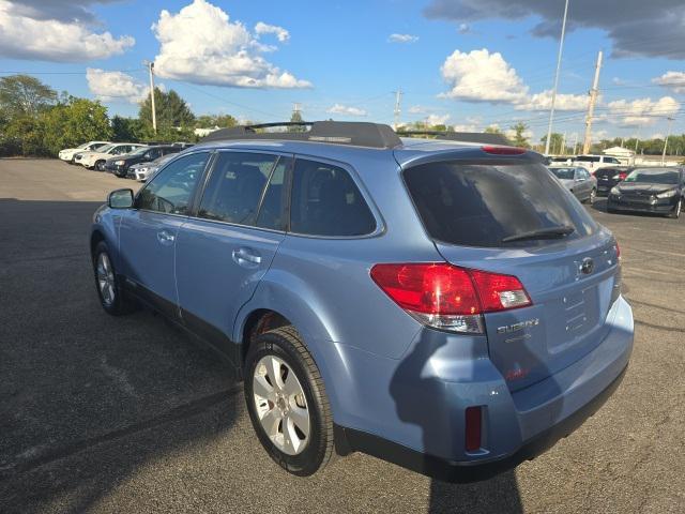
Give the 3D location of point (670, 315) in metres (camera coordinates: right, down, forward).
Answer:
(3.50, 0.62, 5.34)

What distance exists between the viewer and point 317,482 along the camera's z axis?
2584 mm

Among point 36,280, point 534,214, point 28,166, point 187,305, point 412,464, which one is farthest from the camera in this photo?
point 28,166

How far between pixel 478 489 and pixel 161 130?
61920mm

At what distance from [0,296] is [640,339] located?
6637 millimetres

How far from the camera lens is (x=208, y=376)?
3723 millimetres

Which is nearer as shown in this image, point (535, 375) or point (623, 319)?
point (535, 375)

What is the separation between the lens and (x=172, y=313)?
12.2ft

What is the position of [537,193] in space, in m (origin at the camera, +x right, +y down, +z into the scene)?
(1.04, -0.34, 2.66)

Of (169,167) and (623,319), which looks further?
(169,167)

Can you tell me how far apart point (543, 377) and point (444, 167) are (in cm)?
106

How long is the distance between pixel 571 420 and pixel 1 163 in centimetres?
4465

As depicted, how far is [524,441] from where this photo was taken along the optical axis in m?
2.08

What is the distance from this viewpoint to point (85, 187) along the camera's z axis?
64.6ft

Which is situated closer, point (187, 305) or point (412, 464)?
point (412, 464)

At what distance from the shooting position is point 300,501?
8.01ft

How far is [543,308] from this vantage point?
2.18m

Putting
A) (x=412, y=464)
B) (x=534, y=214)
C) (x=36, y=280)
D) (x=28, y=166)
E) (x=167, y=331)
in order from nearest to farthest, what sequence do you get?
(x=412, y=464)
(x=534, y=214)
(x=167, y=331)
(x=36, y=280)
(x=28, y=166)

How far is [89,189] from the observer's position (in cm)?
1927

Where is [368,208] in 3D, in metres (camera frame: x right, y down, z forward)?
(0.12, -0.23, 2.35)

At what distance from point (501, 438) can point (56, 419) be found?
2.68 meters

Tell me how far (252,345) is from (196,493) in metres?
0.78

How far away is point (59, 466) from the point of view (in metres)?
2.66
